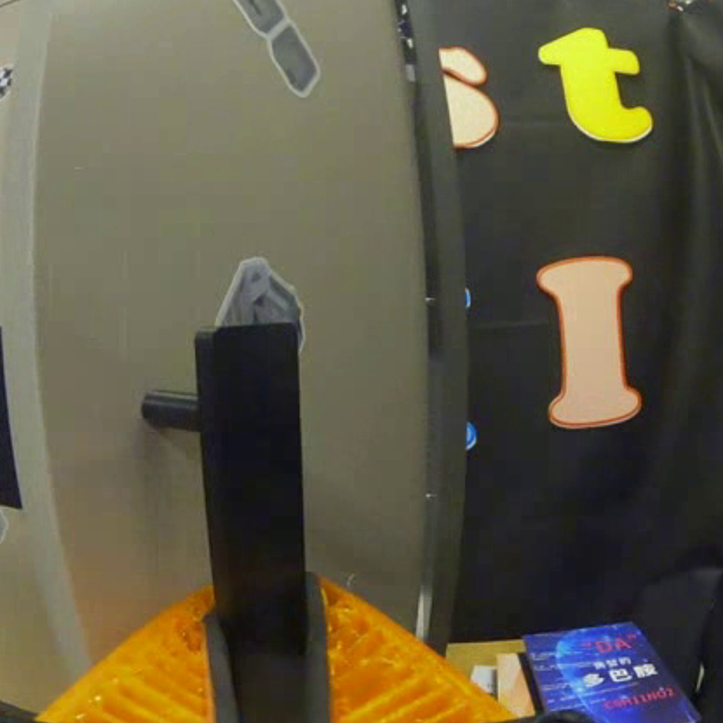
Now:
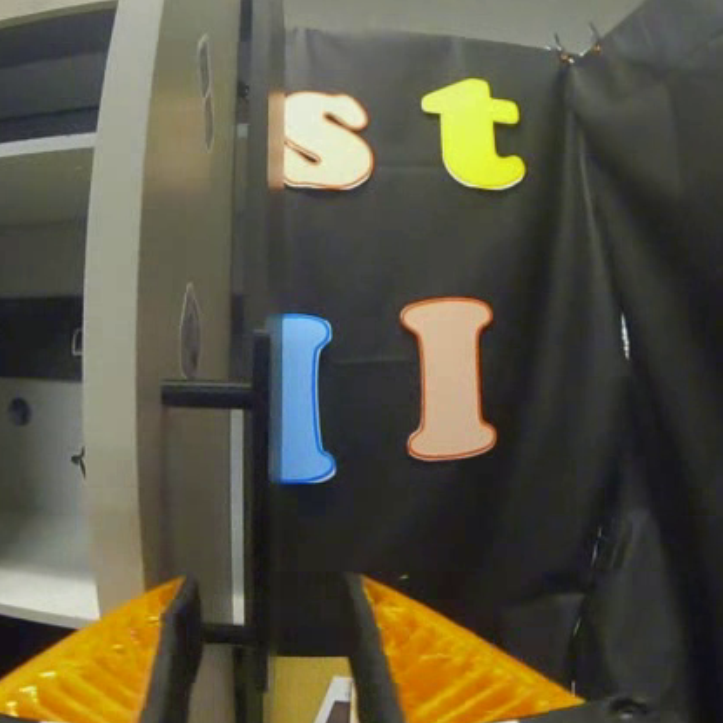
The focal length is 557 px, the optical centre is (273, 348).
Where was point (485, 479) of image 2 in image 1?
[632, 448]
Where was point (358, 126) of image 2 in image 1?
[476, 80]
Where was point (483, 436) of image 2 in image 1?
[627, 402]
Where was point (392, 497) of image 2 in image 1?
[534, 467]
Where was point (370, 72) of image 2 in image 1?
[481, 23]
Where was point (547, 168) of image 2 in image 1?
[674, 119]
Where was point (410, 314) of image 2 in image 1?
[547, 275]
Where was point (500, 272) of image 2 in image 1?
[638, 229]
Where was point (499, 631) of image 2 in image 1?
[631, 610]
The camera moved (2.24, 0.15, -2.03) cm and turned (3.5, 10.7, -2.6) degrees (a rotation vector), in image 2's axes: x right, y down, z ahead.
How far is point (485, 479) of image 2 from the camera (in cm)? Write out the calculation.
Same point in image 1: (632, 448)
Lens distortion: too large to triangulate
Depth by eye: about 36.7 cm
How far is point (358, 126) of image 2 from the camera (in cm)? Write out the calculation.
Same point in image 1: (476, 80)
Lens distortion: too large to triangulate
Depth by eye: about 36.8 cm
